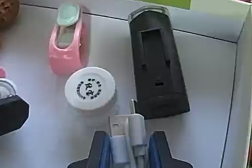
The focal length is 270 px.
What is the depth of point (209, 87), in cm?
14.9
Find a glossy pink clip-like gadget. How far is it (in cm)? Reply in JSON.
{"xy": [66, 37], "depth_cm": 15.5}
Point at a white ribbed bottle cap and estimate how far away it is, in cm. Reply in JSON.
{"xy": [90, 90], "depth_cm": 13.3}
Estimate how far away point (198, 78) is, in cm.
15.3
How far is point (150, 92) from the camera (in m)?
0.128
